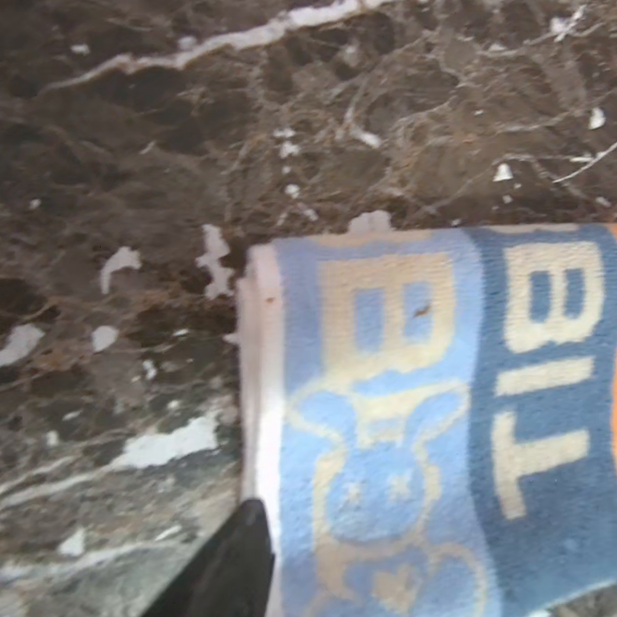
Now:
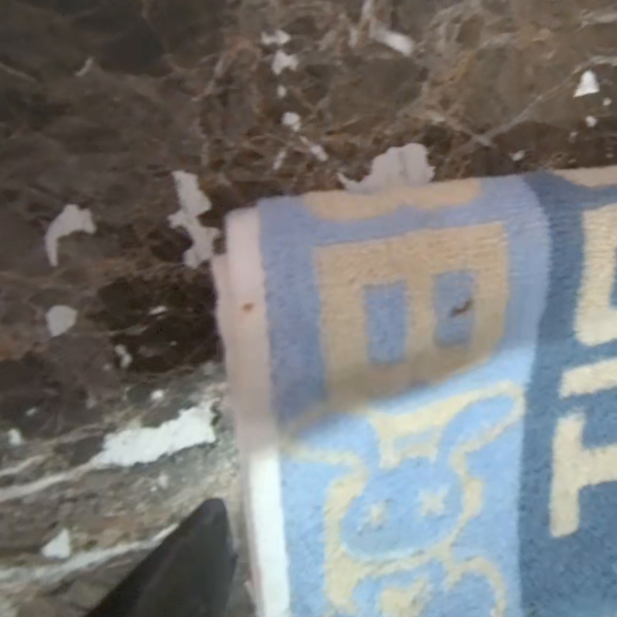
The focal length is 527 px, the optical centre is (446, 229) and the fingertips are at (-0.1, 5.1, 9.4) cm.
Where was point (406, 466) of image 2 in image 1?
[378, 449]
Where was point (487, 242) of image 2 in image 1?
[438, 264]
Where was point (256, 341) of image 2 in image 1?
[275, 325]
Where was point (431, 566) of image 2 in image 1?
[411, 550]
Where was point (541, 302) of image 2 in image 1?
[479, 312]
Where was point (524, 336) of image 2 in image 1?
[468, 341]
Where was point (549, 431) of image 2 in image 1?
[488, 425]
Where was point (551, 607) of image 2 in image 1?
[523, 585]
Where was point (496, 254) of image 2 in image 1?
[446, 273]
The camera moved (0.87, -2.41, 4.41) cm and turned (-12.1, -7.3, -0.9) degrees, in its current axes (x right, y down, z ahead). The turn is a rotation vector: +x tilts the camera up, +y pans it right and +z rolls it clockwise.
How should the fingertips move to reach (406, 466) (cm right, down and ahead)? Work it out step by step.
In image 1: (378, 449)
Lens distortion: small
Corrected for the turn = (378, 449) rotated by (12.1, 7.3, 0.9) degrees = (445, 325)
Disparity in y = 325 - 466 = -141 px
Pixels from centre = 325 - 229 = 96 px
Depth = (focal length · move down - pixels from centre · move ahead) / disparity = (527 · (-2.41) - 96 · 4.41) / (-141) = (-1270.07 - 423.36) / (-141) = -1693.43 / (-141) = 12.0 cm
Right of the camera ≈ -0.9 cm
Down from the camera ≈ 5.0 cm
Offset = (right, down, depth) - fingertips = (-0.9, 5.0, 12.0) - (-0.1, 5.1, 9.4) = (-0.8, -0.1, 2.6) cm
Between the fingers? no
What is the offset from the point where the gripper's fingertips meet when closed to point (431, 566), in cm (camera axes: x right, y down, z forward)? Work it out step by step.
In image 1: (411, 550)
Lens distortion: small
Corrected for the turn = (411, 550) rotated by (12.1, 7.3, 0.9) degrees = (475, 413)
Disparity in y = 413 - 566 = -153 px
Pixels from centre = 413 - 229 = 184 px
Depth = (focal length · move down - pixels from centre · move ahead) / disparity = (527 · (-2.41) - 184 · 4.41) / (-153) = (-1270.07 - 811.44) / (-153) = -2081.51 / (-153) = 13.6 cm
Right of the camera ≈ -0.4 cm
Down from the camera ≈ 8.1 cm
Offset = (right, down, depth) - fingertips = (-0.4, 8.1, 13.6) - (-0.1, 5.1, 9.4) = (-0.3, 3.0, 4.2) cm
Between the fingers? no
